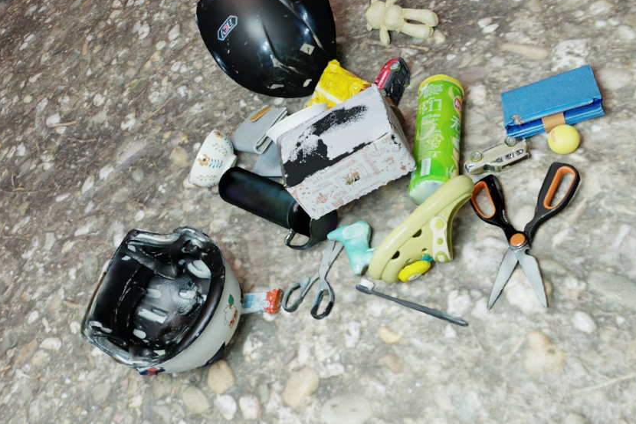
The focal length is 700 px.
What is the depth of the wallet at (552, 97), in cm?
101.4
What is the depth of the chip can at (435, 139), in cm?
106.0
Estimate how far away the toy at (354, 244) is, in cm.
104.4
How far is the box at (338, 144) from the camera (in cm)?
107.1
